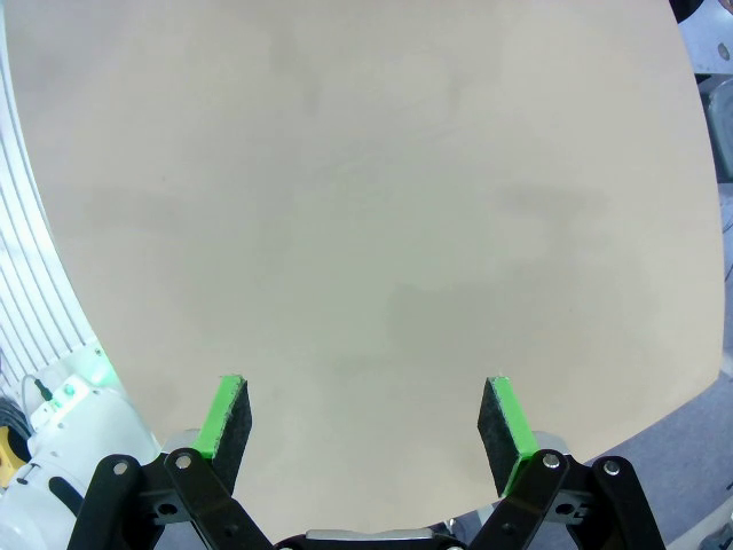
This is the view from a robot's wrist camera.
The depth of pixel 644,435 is 1469 millimeters.
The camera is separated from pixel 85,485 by 323 millimeters.
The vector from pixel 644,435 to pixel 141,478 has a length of 1989 millimeters.
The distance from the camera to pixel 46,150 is 258 millimeters.
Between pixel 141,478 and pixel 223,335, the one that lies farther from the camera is pixel 223,335.
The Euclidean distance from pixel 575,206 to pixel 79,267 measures 412 millimeters.
